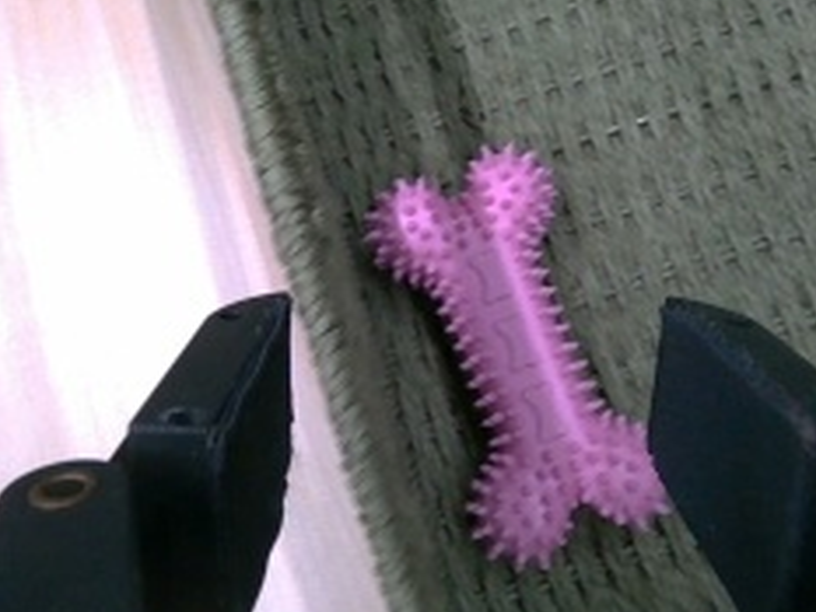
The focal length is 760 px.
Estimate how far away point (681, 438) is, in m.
0.10
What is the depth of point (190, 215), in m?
0.27
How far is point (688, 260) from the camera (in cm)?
24.2
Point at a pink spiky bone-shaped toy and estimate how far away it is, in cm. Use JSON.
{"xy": [457, 246], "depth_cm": 22.0}
